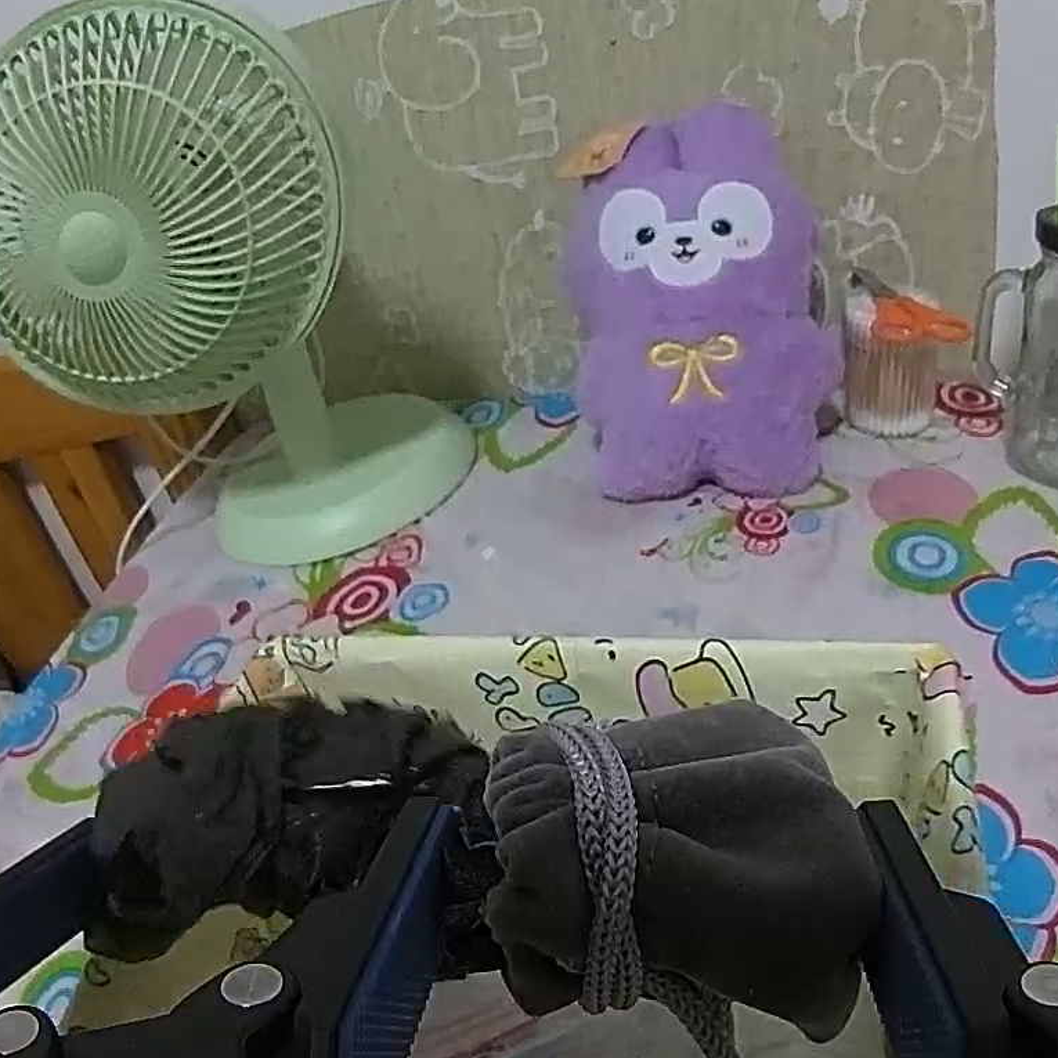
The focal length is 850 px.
Prompt: Does the purple plush toy measure wider than 280 millimetres across? Write 1 for yes and 0 for no.
Response: 0

Prompt: which one closer to camera, the purple plush toy or the green fan?
Response: The green fan

